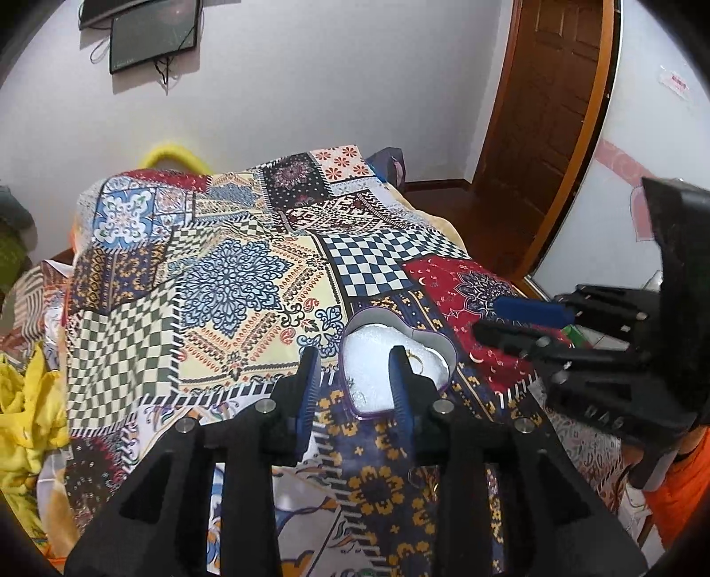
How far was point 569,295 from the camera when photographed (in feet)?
0.466

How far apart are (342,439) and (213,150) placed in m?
1.305

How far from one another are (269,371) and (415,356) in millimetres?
126

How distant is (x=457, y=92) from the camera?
1.391 m

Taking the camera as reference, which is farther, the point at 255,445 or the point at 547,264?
the point at 547,264

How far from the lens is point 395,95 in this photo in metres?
1.255

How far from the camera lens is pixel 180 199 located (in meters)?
0.417

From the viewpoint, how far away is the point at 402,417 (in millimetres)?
86

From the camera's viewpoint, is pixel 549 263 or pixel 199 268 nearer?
pixel 199 268

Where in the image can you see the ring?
(412, 356)

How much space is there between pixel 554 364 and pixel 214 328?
26.3cm

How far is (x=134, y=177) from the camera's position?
0.413 meters

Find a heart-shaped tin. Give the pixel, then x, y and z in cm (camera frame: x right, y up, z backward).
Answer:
(448, 350), at (7.9, -5.5, -21.9)

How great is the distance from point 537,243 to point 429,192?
41.29 inches

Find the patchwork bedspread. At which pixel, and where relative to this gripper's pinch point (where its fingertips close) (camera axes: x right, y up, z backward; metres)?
(231, 284), offset (-0.131, 0.036, -0.136)

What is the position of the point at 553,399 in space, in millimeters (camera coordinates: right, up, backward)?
(82, -47, -84)

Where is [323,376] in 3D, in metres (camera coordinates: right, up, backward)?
(-0.029, -0.079, -0.228)

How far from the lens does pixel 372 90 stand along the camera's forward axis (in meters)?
1.182

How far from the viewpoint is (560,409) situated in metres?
0.081

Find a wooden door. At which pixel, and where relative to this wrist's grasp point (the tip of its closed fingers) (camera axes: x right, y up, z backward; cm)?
(541, 111), offset (118.2, 115.0, -103.8)

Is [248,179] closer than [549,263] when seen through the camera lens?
Yes
